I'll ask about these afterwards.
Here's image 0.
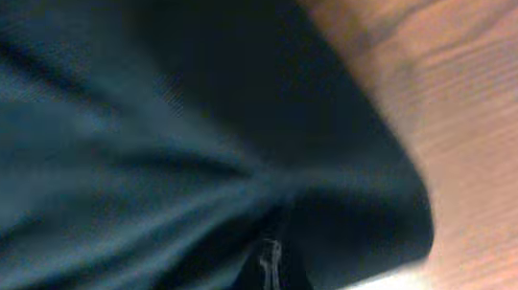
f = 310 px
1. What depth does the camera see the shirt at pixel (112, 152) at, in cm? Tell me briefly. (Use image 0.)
Depth: 13cm.
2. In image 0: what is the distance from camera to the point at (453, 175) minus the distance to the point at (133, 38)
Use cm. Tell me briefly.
Around 3cm deeper.
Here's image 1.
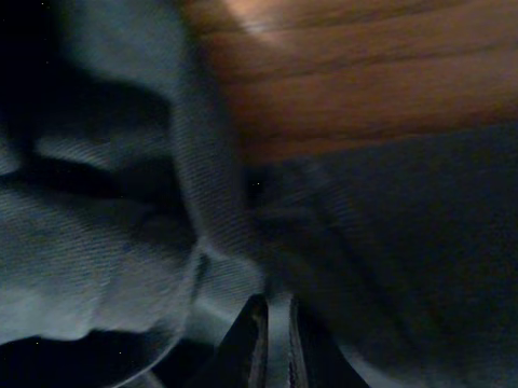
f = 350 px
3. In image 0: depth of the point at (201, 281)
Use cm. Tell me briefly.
Approximately 16cm.
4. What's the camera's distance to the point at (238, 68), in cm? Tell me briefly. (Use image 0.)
The camera is 12cm from the point at (238, 68).
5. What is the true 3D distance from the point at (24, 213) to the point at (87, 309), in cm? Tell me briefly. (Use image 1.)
3cm or so.
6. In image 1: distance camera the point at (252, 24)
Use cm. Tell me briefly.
The point at (252, 24) sits about 8cm away.
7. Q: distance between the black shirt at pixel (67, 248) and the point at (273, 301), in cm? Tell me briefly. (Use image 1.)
Just about 5cm.
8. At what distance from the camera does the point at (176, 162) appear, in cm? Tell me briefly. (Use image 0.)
That's 14cm.
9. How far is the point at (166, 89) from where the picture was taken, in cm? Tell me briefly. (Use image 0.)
That's 12cm.
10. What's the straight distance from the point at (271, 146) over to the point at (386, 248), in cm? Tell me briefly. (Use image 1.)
About 4cm, straight-line.
